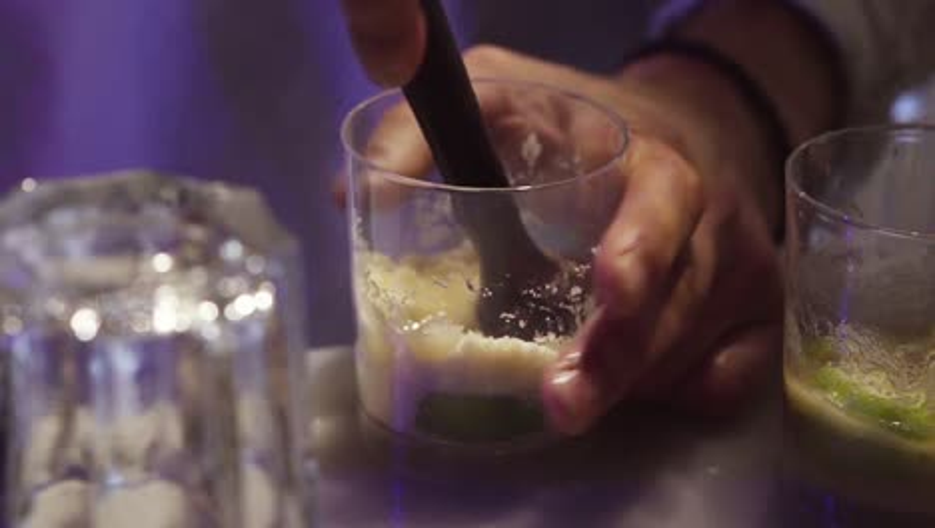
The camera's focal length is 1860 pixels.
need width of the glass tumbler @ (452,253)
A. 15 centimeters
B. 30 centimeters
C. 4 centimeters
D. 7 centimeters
D
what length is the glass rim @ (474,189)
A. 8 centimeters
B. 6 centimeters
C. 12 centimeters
A
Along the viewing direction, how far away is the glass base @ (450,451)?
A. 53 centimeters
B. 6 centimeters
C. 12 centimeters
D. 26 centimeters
A
